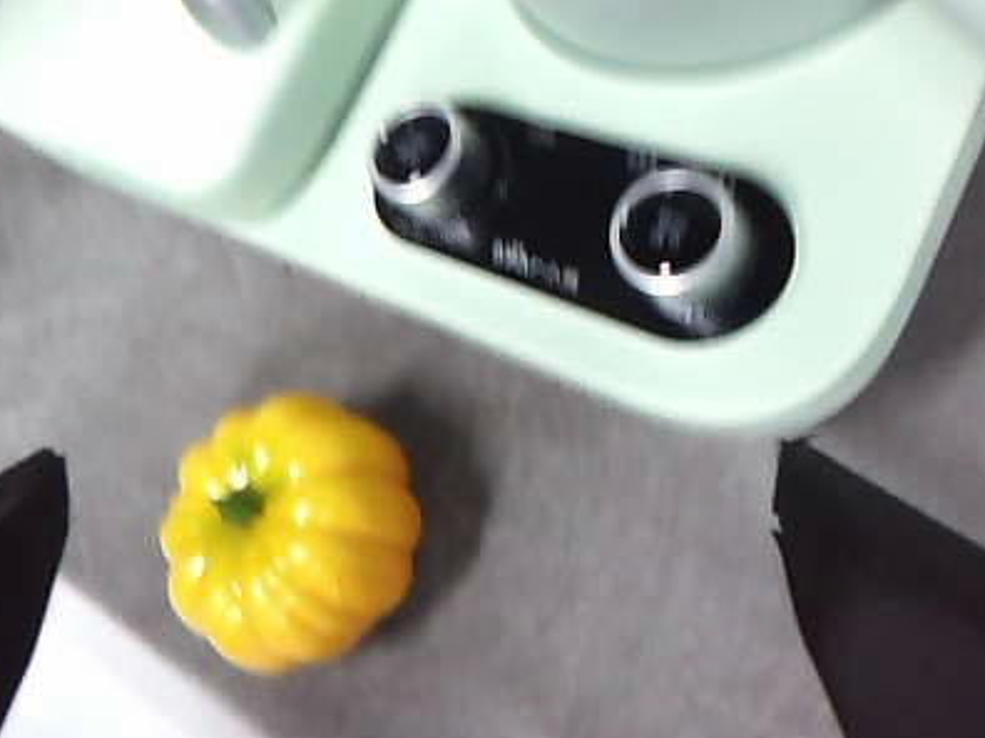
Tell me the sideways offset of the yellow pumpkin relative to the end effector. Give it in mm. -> Centering the tool tip on the yellow pumpkin calls for a sideways translation of 38 millimeters to the left.
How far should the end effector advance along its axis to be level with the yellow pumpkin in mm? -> The remaining forward travel before the fingers are even with the yellow pumpkin is 170 millimeters.
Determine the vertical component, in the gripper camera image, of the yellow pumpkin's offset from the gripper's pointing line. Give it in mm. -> The tool-frame vertical offset from the gripper line to the yellow pumpkin comes out to 133 millimeters down.
